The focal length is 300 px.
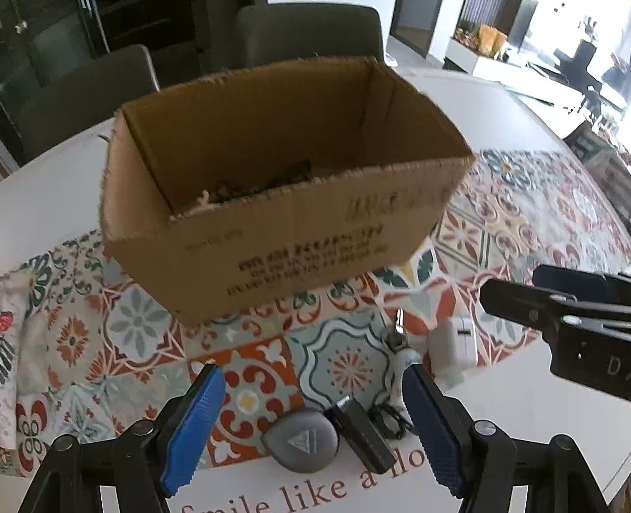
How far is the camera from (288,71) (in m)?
0.23

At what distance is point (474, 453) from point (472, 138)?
0.52 meters

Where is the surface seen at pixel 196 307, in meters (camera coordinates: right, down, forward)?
(-0.094, 0.038, 0.223)

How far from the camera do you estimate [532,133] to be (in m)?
0.50

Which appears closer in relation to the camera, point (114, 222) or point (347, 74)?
point (114, 222)

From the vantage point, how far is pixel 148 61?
441mm

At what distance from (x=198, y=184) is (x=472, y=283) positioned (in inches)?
12.39

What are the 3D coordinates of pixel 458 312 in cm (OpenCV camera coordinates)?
(14.7, 5.4, 28.1)

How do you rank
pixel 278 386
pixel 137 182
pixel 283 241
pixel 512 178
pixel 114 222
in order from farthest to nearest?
pixel 512 178 > pixel 278 386 > pixel 137 182 > pixel 283 241 > pixel 114 222

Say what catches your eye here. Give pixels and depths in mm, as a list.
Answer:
- grey rounded tape measure (301, 441): 191 mm
- open cardboard box (297, 231): 182 mm

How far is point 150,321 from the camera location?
0.26 metres

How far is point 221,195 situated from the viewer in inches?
12.12

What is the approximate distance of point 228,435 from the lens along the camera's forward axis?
213mm

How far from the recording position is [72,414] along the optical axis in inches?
7.88

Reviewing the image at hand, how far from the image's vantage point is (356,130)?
12.30 inches

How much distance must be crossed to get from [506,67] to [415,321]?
2811mm

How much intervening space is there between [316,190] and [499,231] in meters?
0.30

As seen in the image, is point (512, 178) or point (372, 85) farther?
point (512, 178)
